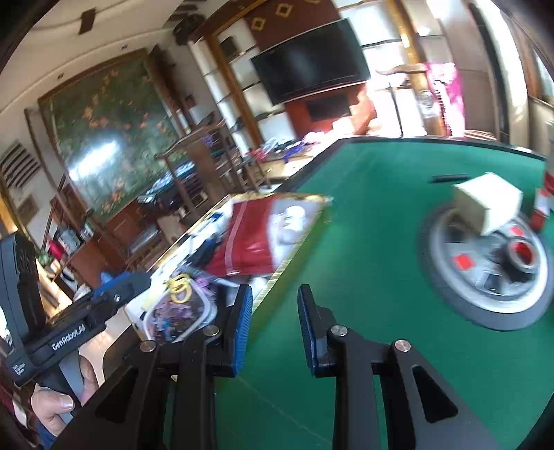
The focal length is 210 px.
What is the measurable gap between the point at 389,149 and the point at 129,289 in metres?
0.610

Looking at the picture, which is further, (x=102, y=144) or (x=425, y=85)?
(x=102, y=144)

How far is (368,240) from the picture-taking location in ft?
0.887

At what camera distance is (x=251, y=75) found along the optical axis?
2139 mm

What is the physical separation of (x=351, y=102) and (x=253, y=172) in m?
1.447

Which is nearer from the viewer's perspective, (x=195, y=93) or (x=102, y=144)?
(x=102, y=144)

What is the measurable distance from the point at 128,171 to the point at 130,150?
0.309m

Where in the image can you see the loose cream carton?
(488, 204)

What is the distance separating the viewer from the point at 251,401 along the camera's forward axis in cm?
15.7

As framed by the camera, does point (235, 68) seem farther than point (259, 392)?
Yes

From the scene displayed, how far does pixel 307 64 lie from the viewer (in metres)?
1.628

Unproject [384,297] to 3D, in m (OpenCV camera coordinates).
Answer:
(0.115, 0.065, 0.196)

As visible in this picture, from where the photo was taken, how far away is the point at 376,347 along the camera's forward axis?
0.069 metres

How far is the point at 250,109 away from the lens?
2.505 m

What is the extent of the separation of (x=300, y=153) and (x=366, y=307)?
2224 mm

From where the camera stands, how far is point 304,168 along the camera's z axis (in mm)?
569

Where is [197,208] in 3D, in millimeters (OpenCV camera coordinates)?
(-578, -201, 1540)

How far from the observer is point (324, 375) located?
0.065 m
